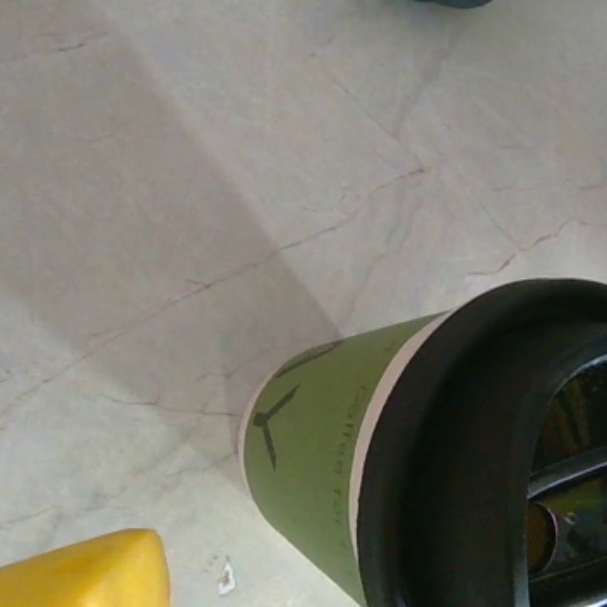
Input: Is it accurate to tell a viewer of this photo that the glossy black plastic lid @ <534, 479> sits on the left side of the takeout coffee @ <319, 446>?
Output: No.
Input: Assuming grippers parked at each side edge of the image and the closer one picks things up, will the left gripper pick up the glossy black plastic lid @ <534, 479>?
Output: No.
